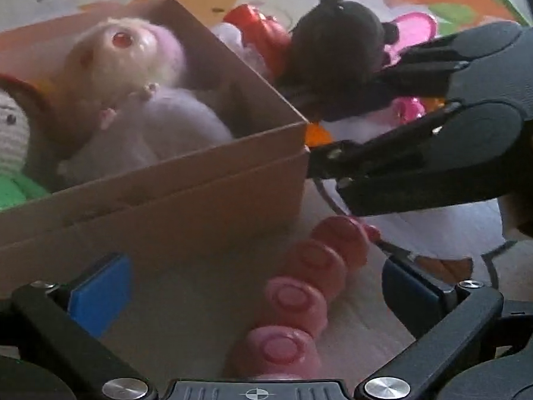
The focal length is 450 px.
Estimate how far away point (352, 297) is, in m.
0.21
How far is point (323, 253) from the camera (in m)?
0.20
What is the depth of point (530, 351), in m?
0.06
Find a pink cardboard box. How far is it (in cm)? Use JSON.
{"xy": [189, 206], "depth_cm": 19.6}
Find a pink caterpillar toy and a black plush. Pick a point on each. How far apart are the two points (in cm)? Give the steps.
Pink caterpillar toy: at (278, 348), depth: about 16.0 cm
Black plush: at (338, 42), depth: about 29.7 cm
Gap across the image: about 15.9 cm
Depth gap = 29.7 - 16.0 = 13.7 cm
Total distance = sqrt(gap across the image^2 + depth gap^2) = sqrt(15.9^2 + 13.7^2) = 21.0 cm
